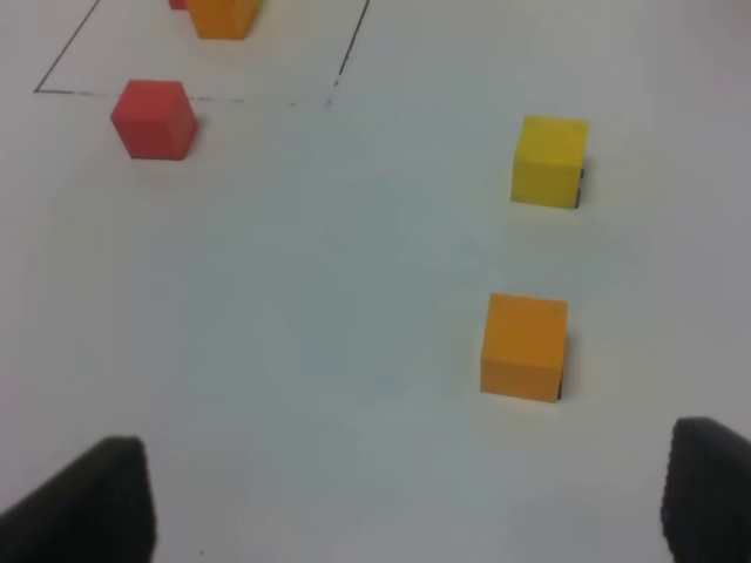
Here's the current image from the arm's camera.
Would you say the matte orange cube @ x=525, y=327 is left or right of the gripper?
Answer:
That's right.
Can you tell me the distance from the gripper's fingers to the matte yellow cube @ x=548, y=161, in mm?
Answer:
Around 332 mm to the matte yellow cube @ x=548, y=161.
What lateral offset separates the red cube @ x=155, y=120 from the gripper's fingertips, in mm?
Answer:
I'd say 143 mm left.
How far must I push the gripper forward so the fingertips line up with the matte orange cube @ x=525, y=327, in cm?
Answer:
Close to 21.7 cm.
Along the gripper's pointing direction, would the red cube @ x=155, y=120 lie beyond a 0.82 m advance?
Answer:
No.
